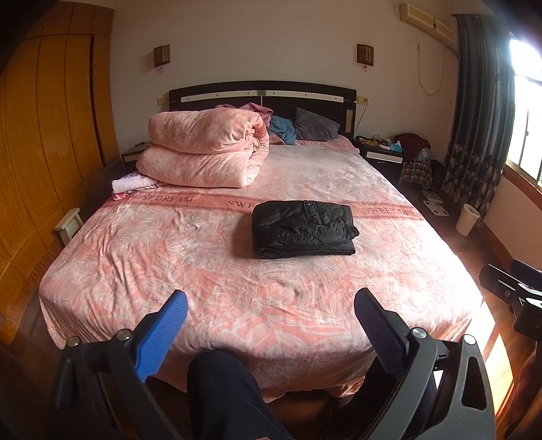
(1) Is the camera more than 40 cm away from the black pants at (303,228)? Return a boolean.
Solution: true
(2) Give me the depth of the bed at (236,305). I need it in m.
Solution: 0.474 m
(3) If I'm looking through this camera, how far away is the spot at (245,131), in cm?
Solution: 86.7 cm
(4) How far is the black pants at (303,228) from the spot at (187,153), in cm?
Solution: 70.7 cm
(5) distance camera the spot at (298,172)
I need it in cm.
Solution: 112.5 cm
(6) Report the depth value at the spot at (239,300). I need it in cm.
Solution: 48.7 cm
